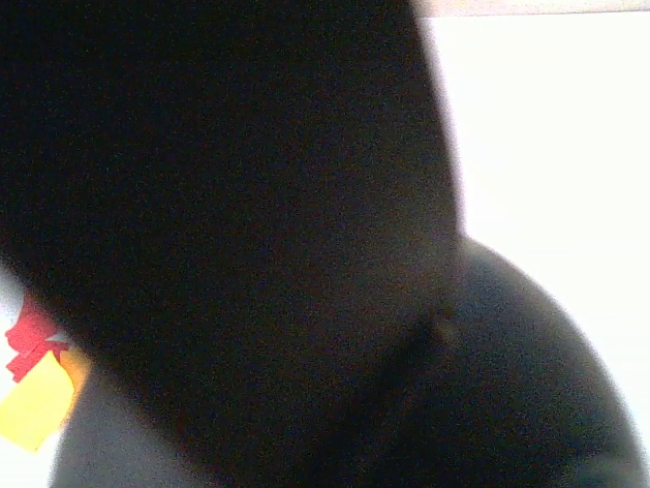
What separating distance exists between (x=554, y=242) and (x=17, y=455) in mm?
407

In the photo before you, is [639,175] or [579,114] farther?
[579,114]

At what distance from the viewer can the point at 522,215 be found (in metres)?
0.294

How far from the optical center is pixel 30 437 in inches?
11.42

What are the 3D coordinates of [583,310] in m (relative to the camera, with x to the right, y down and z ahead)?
(0.160, 0.041, 0.250)

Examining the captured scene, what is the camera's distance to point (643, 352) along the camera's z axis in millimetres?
231

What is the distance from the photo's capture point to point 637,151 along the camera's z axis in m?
0.300

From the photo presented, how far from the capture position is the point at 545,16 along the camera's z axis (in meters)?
0.400

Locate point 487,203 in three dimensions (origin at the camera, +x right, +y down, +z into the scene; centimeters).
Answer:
(12.2, -3.1, 30.6)

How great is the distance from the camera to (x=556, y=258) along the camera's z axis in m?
0.272

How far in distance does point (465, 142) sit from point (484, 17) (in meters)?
0.177

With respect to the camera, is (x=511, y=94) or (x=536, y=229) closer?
(x=536, y=229)

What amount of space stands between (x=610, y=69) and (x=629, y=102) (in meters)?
0.042

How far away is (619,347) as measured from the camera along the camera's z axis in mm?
235

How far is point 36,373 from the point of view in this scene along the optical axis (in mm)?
316

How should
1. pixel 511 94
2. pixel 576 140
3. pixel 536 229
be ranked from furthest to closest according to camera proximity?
pixel 511 94
pixel 576 140
pixel 536 229

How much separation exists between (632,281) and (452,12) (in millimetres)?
332

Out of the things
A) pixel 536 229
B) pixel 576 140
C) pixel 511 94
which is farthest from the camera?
pixel 511 94

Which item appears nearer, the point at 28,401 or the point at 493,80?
the point at 28,401

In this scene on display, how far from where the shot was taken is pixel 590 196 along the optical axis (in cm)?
28.9

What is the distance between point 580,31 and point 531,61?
5.7 centimetres

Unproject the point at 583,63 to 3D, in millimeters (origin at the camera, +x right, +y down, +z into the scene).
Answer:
(228, -159, 357)
